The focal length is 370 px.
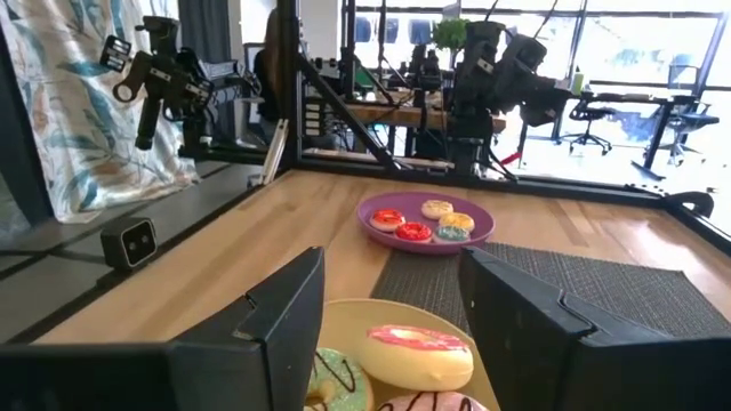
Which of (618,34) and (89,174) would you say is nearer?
(89,174)

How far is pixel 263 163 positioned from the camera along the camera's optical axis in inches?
31.63

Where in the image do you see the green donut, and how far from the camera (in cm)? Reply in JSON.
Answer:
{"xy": [342, 383], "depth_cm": 24.8}

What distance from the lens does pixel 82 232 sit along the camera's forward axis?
6.470ft

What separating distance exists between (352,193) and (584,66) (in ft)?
13.514

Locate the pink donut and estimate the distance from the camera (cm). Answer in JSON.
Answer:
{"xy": [419, 354], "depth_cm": 24.1}

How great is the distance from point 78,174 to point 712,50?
5.093 m

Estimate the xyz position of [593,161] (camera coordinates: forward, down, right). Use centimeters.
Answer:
(367.9, -44.7, 227.5)

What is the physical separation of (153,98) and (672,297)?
820 millimetres

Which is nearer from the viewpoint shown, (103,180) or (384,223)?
(384,223)

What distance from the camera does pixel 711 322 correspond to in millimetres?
366

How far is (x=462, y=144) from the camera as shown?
718 millimetres

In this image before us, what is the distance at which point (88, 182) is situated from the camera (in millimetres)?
2222

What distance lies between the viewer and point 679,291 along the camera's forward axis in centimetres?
41.4

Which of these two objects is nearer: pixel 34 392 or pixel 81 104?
pixel 34 392

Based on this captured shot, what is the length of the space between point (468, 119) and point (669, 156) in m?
4.069

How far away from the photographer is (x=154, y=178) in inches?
101.86

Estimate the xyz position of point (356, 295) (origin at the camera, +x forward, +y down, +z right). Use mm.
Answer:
(387, 92, -9)

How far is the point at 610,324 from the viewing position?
0.063m
